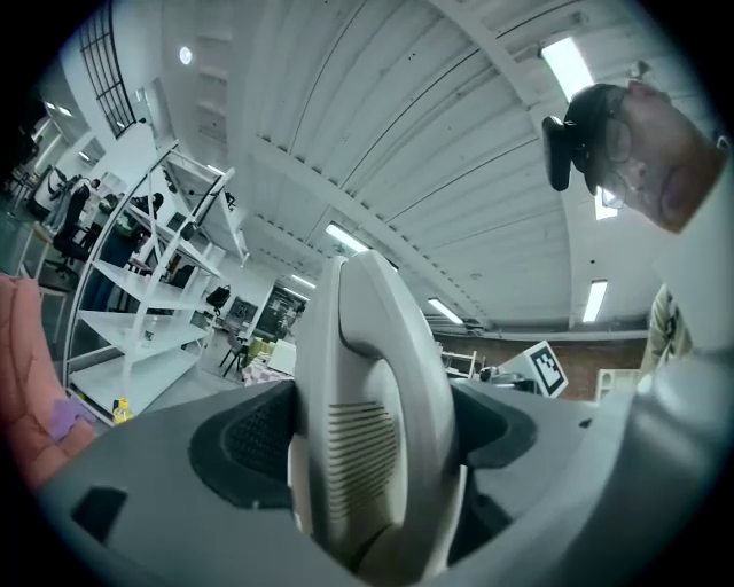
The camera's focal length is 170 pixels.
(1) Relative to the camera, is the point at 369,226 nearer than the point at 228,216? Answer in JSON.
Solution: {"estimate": false}
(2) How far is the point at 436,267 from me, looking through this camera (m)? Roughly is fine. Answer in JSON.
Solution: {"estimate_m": 2.7}
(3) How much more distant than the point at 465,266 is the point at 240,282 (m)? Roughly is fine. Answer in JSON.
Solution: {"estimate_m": 2.2}
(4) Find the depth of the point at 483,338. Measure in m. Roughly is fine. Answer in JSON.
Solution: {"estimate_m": 3.8}
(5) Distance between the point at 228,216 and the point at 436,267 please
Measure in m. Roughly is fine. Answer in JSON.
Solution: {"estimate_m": 2.8}
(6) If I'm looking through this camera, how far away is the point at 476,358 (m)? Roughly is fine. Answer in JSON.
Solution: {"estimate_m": 3.6}
